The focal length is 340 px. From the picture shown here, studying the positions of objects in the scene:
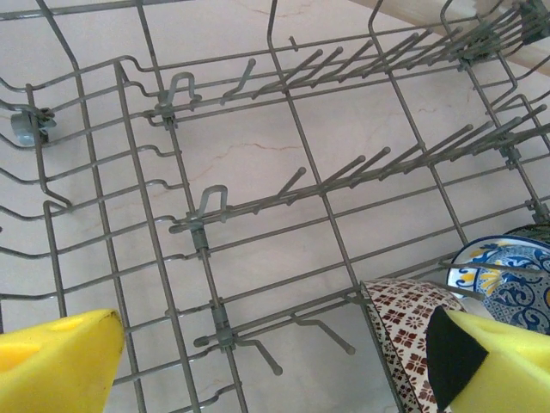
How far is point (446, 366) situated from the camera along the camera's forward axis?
86 millimetres

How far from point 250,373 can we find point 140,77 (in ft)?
0.970

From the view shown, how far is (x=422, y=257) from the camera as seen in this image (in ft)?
1.034

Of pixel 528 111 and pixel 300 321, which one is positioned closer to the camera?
pixel 300 321

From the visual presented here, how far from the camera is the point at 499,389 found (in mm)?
67

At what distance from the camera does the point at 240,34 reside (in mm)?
369

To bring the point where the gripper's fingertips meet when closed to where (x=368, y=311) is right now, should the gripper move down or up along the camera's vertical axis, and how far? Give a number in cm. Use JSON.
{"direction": "down", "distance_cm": 5.2}

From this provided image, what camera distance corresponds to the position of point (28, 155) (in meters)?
0.300

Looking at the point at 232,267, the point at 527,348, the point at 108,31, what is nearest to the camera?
the point at 527,348

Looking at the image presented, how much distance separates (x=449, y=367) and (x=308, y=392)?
0.215 meters

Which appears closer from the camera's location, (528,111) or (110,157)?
(110,157)

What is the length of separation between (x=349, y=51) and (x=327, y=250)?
0.231 metres

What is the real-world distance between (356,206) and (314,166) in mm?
55

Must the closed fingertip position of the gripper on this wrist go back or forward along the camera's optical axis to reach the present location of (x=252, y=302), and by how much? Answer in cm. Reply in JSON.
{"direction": "forward", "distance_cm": 19.2}

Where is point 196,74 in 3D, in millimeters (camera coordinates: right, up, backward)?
(-79, 136, -346)

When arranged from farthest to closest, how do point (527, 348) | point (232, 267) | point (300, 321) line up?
point (232, 267) > point (300, 321) > point (527, 348)

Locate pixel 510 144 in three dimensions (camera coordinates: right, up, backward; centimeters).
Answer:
(23.6, 6.1, -33.4)

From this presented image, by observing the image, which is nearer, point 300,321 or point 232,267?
point 300,321

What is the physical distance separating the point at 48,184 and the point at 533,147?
480 mm

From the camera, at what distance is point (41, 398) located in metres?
0.064

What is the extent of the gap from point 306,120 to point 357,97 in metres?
0.067

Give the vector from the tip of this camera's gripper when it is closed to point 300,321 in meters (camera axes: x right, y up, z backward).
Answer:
(0.019, -0.051, -0.155)

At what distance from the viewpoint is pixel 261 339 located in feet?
0.911

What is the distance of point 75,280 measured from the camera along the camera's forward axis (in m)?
0.274

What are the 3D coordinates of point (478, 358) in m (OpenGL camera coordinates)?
(0.045, -0.033, -0.074)

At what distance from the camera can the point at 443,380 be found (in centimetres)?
8.8

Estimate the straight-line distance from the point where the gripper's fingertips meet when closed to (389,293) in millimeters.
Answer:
133
